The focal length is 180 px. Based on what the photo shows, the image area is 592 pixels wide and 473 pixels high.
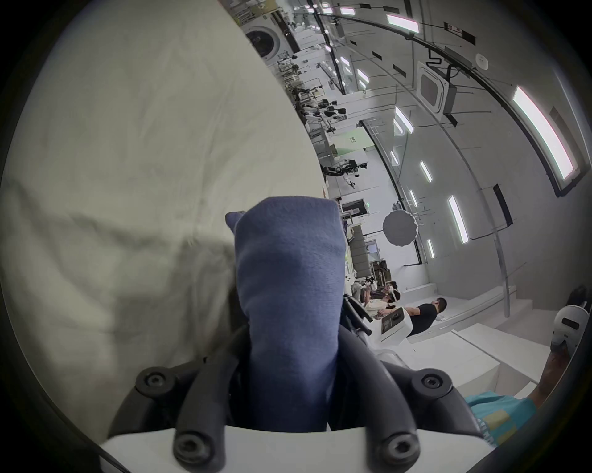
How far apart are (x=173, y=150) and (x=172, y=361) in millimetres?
166

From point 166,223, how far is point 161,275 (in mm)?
38

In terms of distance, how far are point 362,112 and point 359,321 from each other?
8264 millimetres

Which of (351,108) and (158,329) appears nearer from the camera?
(158,329)

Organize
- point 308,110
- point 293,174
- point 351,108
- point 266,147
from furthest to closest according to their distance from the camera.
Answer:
point 351,108 → point 308,110 → point 293,174 → point 266,147

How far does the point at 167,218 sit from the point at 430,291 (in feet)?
33.478

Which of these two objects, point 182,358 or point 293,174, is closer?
point 182,358

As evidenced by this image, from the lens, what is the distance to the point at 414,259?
8.013 metres

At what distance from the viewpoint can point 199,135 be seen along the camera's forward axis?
147 mm

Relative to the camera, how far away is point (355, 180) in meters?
4.826

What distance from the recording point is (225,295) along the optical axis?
0.148 meters

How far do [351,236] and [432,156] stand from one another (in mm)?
6003

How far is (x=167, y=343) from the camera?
8.1cm

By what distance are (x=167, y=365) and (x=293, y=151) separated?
59.2cm

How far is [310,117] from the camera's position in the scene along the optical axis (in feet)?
14.092

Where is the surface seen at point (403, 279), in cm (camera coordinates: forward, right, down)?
(814.2, 579.4, 231.9)

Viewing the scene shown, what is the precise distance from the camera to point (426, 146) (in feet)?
18.264

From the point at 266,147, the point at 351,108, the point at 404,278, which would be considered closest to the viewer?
the point at 266,147

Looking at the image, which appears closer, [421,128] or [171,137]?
[171,137]

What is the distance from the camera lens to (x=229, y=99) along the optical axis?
0.694 feet

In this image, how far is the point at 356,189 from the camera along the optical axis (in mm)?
4885

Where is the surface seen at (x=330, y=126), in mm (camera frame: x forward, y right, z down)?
(4602, 1034, -3407)

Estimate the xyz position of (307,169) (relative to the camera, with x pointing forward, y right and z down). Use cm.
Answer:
(67.9, 4.3, -27.5)
